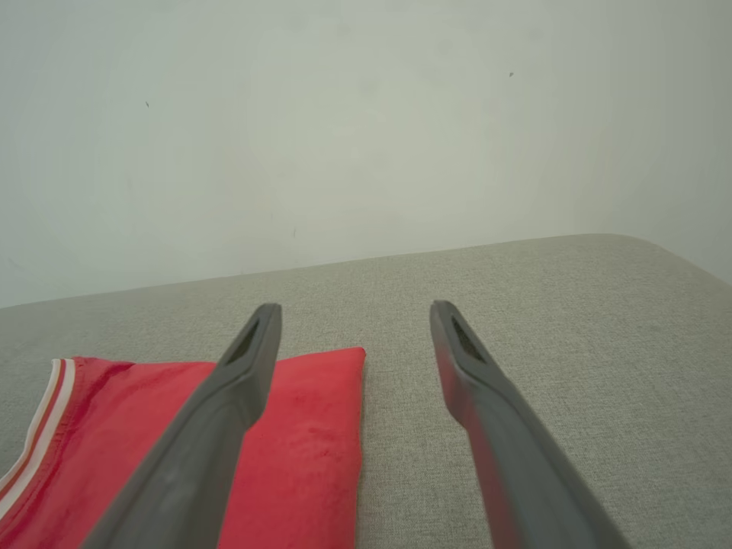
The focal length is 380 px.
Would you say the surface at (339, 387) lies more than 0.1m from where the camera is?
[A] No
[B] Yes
B
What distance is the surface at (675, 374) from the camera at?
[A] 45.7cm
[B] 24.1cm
B
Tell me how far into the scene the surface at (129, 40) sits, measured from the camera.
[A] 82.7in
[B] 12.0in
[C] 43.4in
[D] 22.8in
D
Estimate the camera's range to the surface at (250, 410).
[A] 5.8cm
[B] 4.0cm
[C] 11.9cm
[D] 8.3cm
D
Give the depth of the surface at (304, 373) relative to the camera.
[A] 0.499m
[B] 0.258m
B
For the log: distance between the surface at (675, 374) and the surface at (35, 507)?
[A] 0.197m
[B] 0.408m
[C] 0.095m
B
